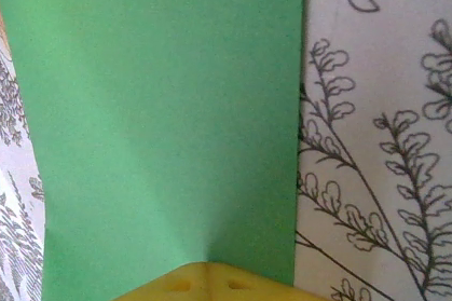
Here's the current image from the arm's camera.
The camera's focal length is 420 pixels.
- Depth to the green paper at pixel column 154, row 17, please. I need it in centimetres.
- 7.6cm
- sideways + vertical offset from gripper axis to the green paper
I need it in centimetres.
- 1.1cm left and 5.7cm up
